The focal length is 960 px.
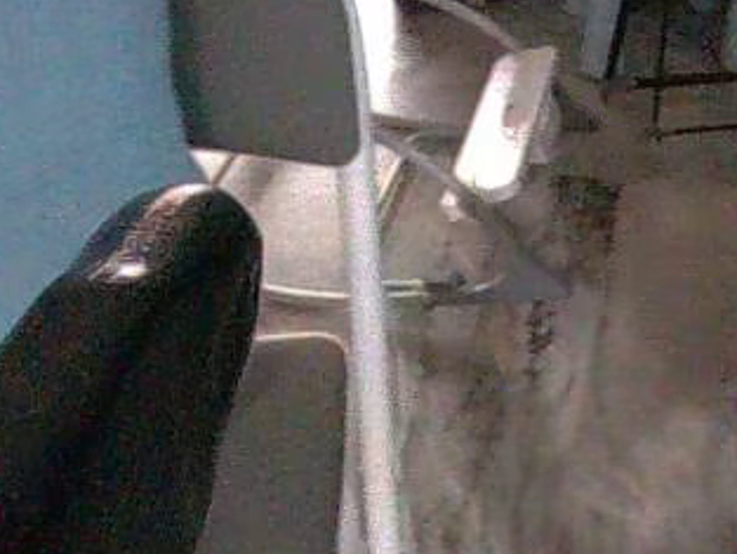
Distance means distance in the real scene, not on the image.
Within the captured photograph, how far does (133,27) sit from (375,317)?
197mm

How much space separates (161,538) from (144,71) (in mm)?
432

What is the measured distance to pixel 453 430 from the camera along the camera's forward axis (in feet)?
3.519

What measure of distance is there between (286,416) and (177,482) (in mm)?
565

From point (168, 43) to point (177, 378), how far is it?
44.0cm

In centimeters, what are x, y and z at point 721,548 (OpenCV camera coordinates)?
(34.8, 26.8, 93.2)

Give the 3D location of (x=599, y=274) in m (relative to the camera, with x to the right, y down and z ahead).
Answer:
(0.300, -0.003, 1.226)

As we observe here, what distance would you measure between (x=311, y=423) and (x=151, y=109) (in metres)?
0.237

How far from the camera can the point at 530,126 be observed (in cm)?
115.4

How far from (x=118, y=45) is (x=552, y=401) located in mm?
738

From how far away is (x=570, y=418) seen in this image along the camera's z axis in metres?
1.069

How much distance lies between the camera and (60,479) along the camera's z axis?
0.217 feet

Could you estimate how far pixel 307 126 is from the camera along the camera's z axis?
20.34 inches

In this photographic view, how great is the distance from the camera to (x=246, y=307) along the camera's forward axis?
0.330 ft

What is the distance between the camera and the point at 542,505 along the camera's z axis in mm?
993

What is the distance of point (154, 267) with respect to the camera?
0.273 feet

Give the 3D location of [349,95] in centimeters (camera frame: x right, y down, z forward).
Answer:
(-0.9, -9.6, 50.7)

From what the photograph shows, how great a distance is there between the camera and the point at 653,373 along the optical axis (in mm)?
1099
